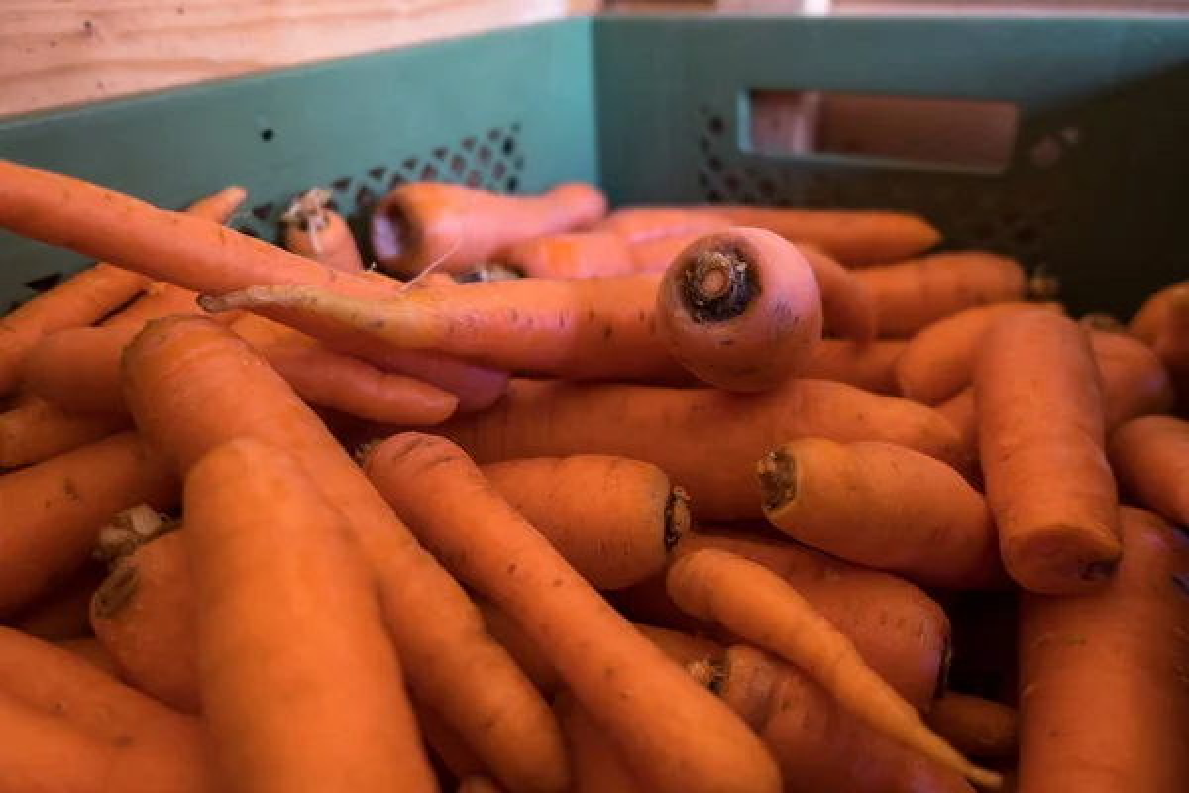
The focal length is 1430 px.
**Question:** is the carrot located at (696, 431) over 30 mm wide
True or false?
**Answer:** true

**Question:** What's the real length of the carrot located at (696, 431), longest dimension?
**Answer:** 170 mm

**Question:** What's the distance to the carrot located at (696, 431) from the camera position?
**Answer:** 467 mm

